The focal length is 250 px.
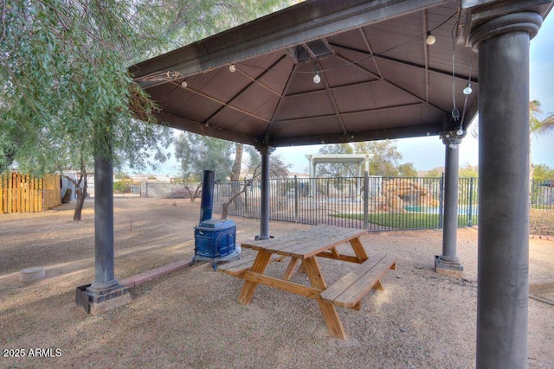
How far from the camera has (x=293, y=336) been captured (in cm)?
249

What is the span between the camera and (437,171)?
30.8m

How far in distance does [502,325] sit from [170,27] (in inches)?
306

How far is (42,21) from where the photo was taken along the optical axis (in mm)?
1500

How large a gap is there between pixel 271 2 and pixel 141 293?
7.86m

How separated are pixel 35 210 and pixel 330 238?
46.7 ft

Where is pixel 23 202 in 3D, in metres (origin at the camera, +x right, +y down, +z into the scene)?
(-11.41, 0.82, 11.20)

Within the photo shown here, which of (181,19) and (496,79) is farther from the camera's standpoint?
(181,19)

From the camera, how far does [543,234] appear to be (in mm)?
7281

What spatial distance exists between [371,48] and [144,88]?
2863 mm

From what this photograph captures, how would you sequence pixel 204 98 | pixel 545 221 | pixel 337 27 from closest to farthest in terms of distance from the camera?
1. pixel 337 27
2. pixel 204 98
3. pixel 545 221

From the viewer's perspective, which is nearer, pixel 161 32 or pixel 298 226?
pixel 161 32

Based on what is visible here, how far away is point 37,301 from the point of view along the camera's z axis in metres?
3.17

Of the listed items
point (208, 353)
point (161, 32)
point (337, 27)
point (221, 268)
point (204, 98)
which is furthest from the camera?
point (161, 32)

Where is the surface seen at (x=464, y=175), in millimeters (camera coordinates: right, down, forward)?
(16236, -750, 21531)

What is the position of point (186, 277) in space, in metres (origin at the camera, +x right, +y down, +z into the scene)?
(-1.45, 1.49, 3.97)

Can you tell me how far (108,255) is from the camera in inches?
122

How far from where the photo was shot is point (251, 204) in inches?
444

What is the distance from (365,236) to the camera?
24.1 ft

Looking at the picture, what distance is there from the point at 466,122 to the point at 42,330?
20.2ft

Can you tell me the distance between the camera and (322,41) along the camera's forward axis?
3312 mm

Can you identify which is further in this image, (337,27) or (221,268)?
(221,268)

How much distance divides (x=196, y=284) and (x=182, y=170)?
11448 millimetres
